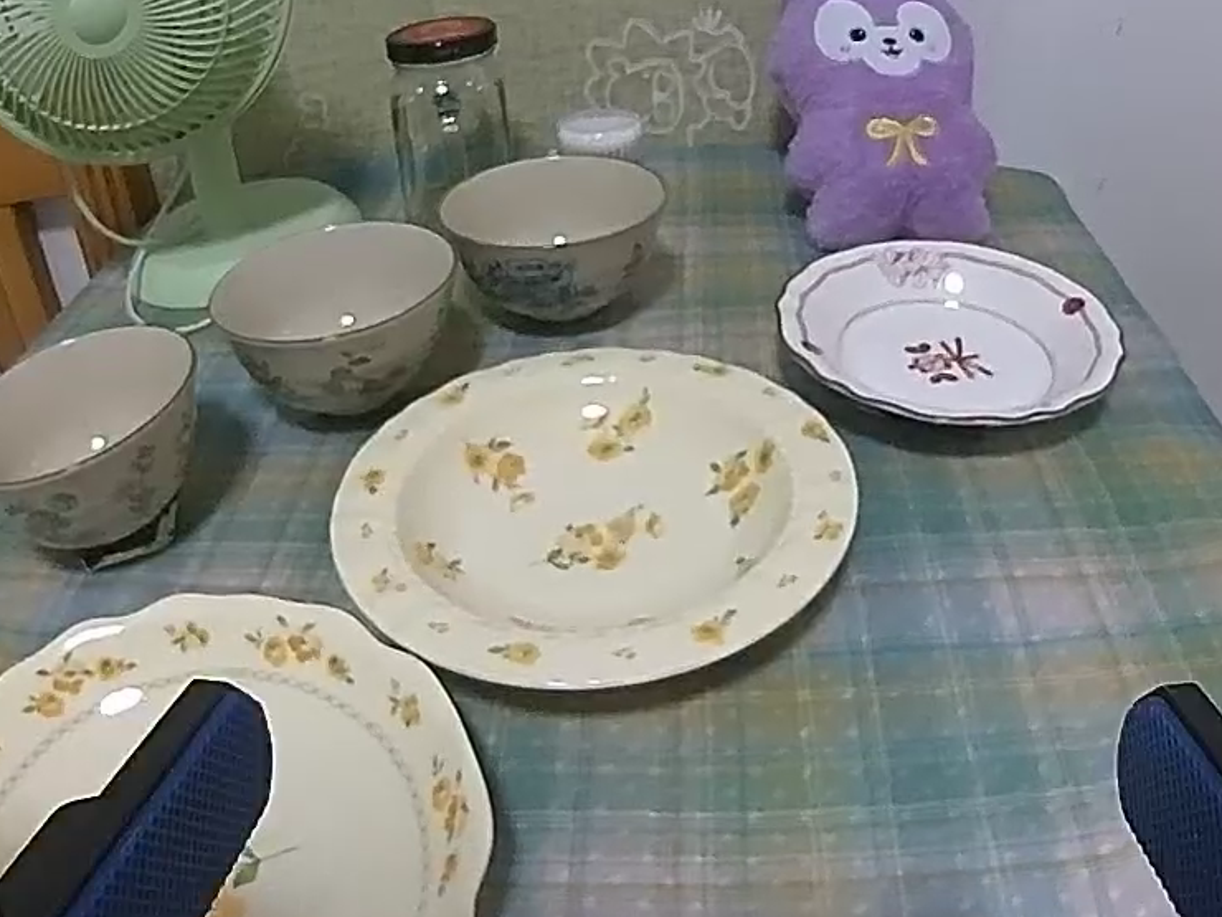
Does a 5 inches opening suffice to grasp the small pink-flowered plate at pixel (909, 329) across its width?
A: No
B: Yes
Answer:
A: No
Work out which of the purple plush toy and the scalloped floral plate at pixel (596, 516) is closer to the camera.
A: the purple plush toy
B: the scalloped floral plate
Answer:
B: the scalloped floral plate
